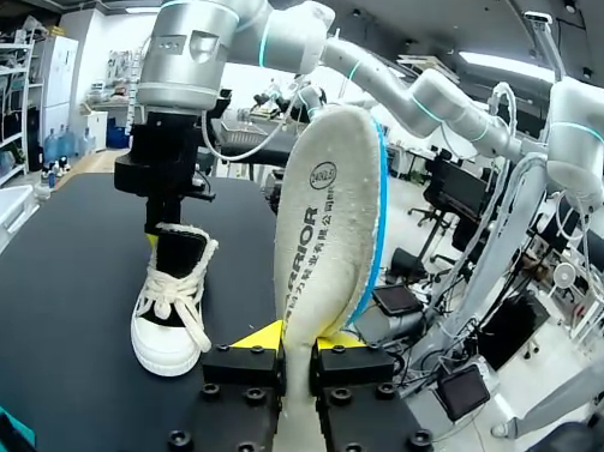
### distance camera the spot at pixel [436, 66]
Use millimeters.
3545 millimeters

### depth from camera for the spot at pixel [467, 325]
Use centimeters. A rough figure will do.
95 centimeters

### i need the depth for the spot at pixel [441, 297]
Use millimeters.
1082 millimeters

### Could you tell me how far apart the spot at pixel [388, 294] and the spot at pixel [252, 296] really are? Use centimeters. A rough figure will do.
94 centimeters

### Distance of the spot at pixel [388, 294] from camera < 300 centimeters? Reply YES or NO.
YES

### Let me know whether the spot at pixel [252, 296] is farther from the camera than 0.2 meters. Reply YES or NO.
YES

